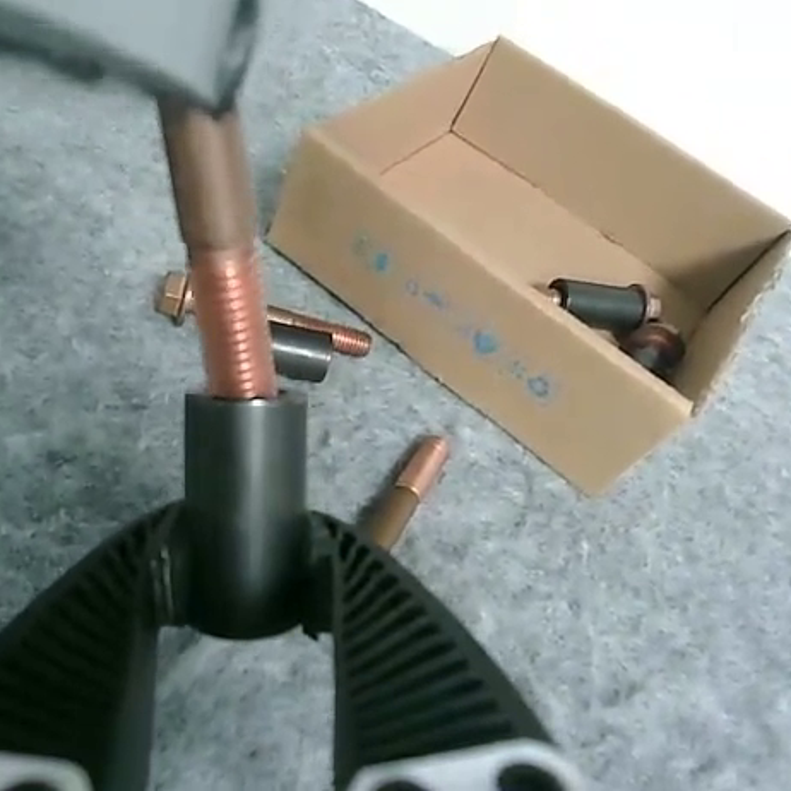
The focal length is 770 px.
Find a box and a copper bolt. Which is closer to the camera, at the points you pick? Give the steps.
Box: pixel (485, 182), depth ≈ 36.3 cm
Copper bolt: pixel (173, 298), depth ≈ 25.1 cm
Comparison: 25.1 < 36.3
Closer to the camera: copper bolt
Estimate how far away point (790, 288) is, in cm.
38.3
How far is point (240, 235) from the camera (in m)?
0.097
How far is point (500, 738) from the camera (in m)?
0.079
